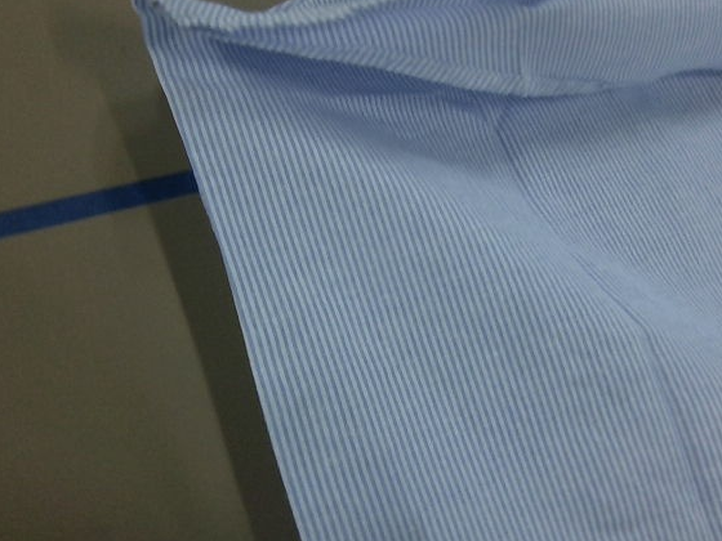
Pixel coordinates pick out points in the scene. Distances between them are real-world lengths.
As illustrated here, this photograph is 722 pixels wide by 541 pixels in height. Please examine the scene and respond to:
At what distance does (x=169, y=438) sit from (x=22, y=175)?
0.107 m

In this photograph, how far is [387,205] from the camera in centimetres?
20.9

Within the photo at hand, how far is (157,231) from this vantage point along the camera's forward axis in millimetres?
215

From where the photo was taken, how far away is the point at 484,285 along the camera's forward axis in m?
0.204

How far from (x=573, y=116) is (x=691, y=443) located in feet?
0.455

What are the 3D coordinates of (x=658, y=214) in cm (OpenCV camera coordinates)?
(12.4, -2.3, 25.0)

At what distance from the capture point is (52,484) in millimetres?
183

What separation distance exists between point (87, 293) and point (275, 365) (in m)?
0.070

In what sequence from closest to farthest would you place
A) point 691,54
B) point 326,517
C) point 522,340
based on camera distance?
point 326,517, point 522,340, point 691,54

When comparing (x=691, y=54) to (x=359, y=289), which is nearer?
(x=359, y=289)

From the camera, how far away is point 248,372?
0.673 ft

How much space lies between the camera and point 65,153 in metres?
0.218

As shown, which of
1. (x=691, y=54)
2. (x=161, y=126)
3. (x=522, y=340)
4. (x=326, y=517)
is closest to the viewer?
(x=326, y=517)

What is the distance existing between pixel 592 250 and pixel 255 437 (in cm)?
14.4

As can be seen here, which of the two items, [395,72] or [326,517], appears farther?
[395,72]

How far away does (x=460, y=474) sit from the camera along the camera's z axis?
0.187 metres

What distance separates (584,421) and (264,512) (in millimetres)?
108

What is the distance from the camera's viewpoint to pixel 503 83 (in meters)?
0.243

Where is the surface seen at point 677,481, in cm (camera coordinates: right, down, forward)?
(10.5, 7.0, 19.8)

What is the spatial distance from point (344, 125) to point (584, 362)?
0.392ft

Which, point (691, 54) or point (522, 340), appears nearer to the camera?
point (522, 340)

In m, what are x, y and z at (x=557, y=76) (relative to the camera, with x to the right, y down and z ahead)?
(0.082, -0.081, 0.249)

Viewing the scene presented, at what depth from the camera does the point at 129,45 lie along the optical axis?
23.7 centimetres
